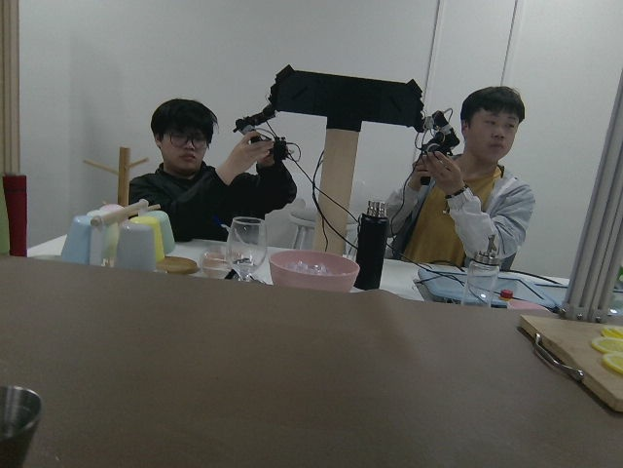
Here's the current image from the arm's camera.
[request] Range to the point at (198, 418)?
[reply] 40.0 centimeters.
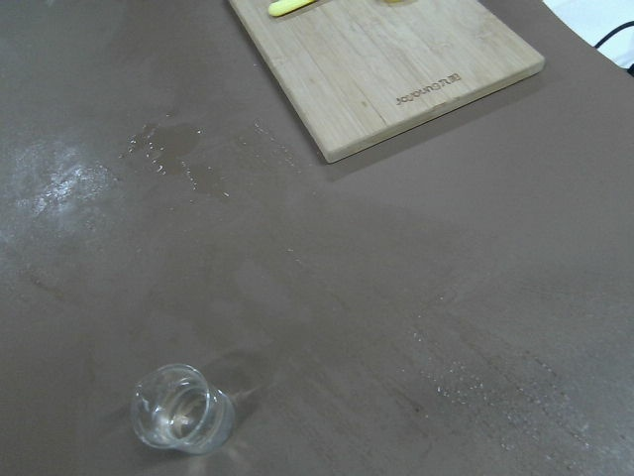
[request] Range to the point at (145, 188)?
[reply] 44.9 centimeters.
